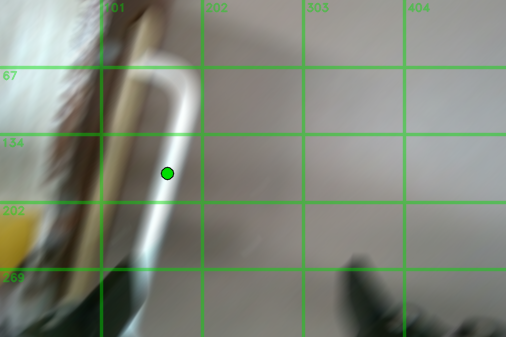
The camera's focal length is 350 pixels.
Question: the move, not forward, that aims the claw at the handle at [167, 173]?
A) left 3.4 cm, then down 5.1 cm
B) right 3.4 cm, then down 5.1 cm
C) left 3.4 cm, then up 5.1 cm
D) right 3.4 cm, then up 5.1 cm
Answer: C) left 3.4 cm, then up 5.1 cm

